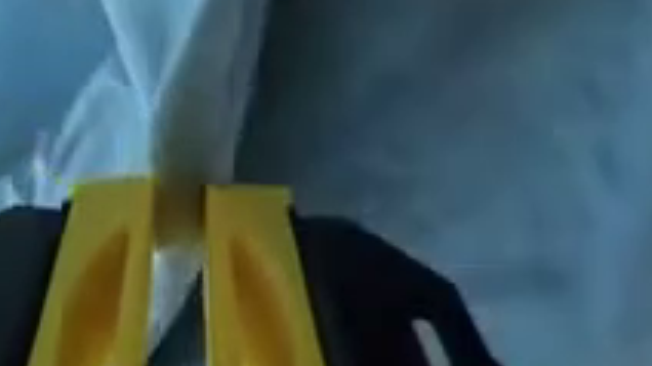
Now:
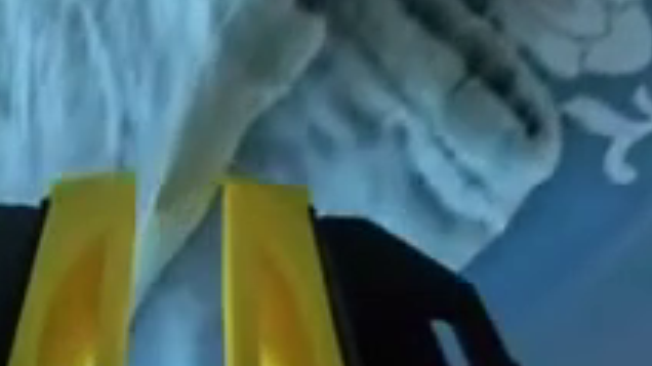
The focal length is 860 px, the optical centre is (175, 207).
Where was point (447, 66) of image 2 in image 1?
out of view
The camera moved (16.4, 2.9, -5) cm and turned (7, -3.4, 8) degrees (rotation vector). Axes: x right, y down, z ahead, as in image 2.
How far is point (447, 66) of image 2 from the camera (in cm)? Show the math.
Match in image 1: out of view, so can't triangulate
Depth ≈ 22.2 cm
